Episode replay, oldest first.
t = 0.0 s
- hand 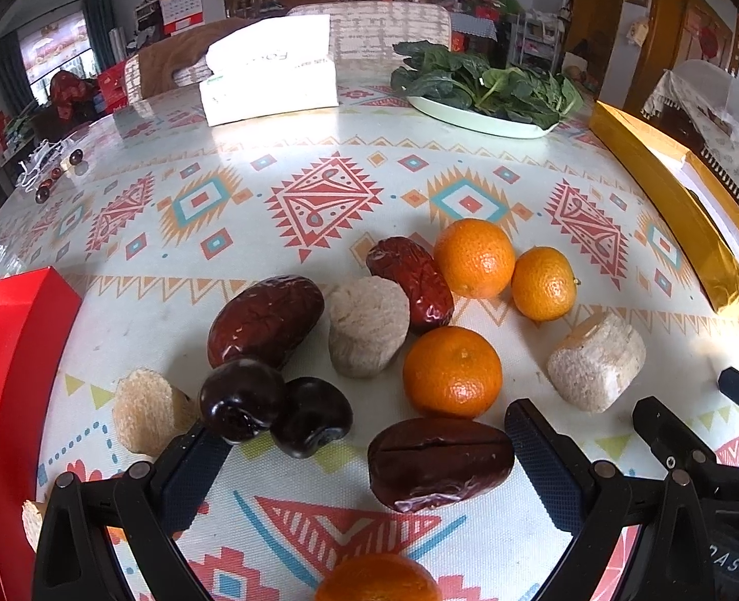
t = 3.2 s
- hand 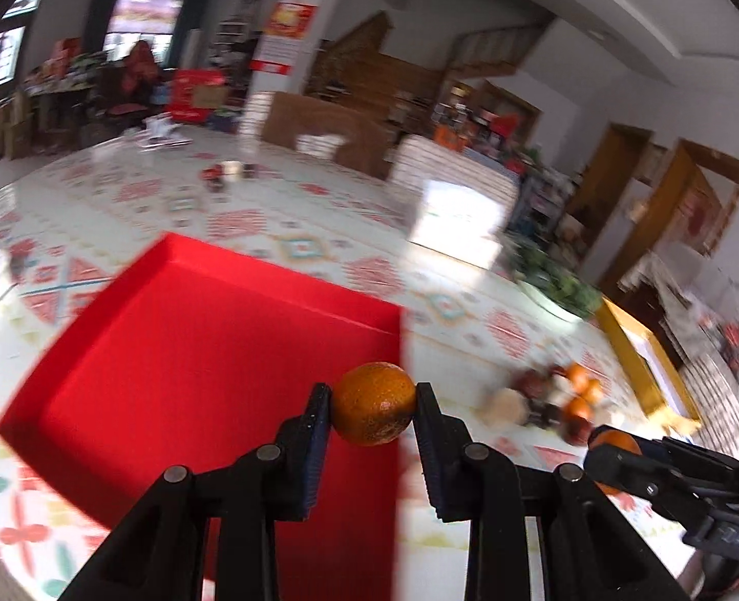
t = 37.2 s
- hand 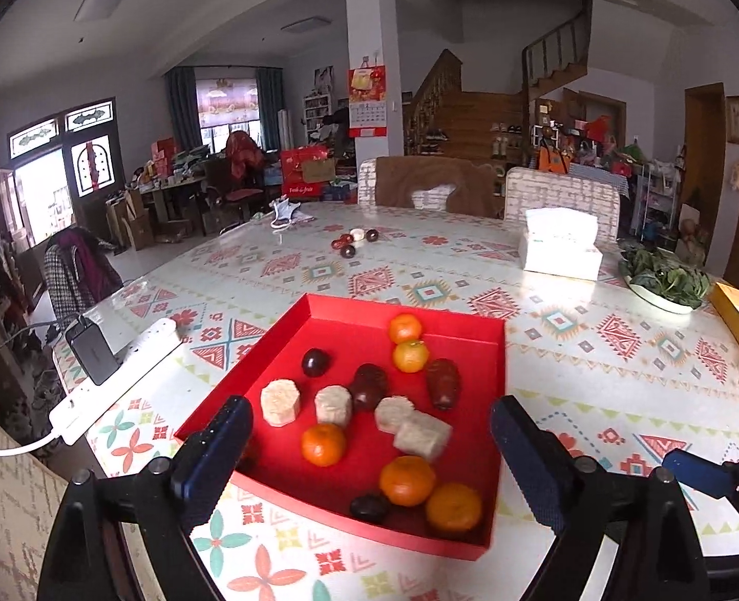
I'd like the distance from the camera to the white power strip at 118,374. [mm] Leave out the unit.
275
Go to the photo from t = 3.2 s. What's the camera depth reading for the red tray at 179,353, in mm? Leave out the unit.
199
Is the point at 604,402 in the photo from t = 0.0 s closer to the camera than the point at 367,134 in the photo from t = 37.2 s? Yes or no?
yes
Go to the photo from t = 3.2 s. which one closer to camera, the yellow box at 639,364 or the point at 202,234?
point at 202,234
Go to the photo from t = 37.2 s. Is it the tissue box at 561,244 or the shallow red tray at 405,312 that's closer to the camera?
shallow red tray
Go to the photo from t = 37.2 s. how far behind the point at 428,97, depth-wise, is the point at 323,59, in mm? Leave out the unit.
1956
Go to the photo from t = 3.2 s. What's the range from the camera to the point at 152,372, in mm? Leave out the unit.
177
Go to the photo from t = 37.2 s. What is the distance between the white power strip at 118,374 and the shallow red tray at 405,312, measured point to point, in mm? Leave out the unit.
349
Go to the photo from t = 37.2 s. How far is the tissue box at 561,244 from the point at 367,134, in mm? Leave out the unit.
2503
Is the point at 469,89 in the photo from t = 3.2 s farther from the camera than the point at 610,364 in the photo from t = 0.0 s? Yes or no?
yes
